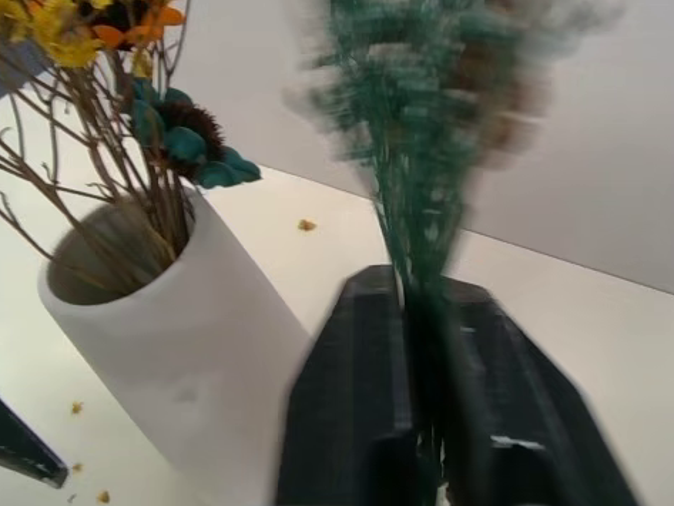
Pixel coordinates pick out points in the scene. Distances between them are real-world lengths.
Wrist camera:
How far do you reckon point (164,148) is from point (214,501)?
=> approx. 15.8 centimeters
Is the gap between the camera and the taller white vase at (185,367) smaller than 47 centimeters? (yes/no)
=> yes
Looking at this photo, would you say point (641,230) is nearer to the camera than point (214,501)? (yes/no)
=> no
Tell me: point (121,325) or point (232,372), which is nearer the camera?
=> point (121,325)
